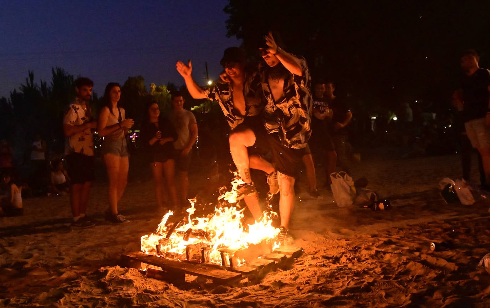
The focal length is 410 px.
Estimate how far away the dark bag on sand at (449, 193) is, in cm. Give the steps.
Edge pixels: (447, 184), (456, 202)
Real size ≈ 30.3 cm
Apparent size = sqrt((456 - 447)^2 + (202 - 184)^2) = 20 px
Distance = focal length * real size / apparent size = 410 * 30.3 / 20 = 621.1 cm
